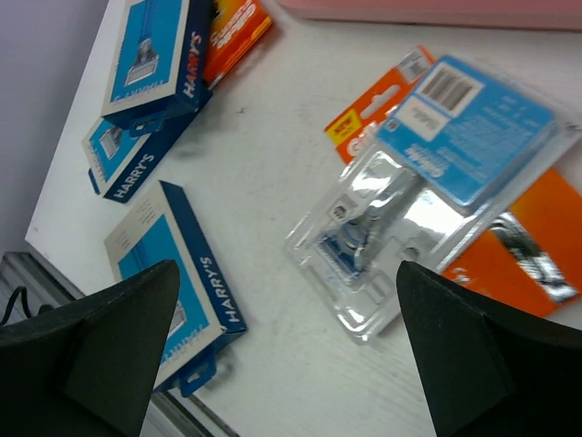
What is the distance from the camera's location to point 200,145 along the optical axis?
419 millimetres

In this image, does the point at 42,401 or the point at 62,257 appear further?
the point at 62,257

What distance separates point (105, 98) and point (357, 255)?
1.087 ft

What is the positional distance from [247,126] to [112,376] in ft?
1.06

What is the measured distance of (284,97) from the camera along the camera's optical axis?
0.36m

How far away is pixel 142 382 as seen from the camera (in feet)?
0.37

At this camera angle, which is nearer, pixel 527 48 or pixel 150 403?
pixel 527 48

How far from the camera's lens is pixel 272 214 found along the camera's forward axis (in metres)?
0.34

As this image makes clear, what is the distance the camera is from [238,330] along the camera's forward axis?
32.4 cm

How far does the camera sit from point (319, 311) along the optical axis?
30.2cm

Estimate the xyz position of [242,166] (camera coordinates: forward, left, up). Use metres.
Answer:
(0.377, 0.050, 0.054)

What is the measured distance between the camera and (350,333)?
10.37 inches

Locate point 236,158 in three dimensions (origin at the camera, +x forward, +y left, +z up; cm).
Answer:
(38.4, 5.8, 6.4)

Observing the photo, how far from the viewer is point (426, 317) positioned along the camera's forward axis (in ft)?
0.38

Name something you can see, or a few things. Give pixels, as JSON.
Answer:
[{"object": "clear blister pack", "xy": [429, 181]}]

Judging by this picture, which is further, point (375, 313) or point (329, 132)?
point (329, 132)

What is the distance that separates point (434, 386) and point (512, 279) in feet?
0.44

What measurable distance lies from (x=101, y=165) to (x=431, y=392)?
47.0 cm
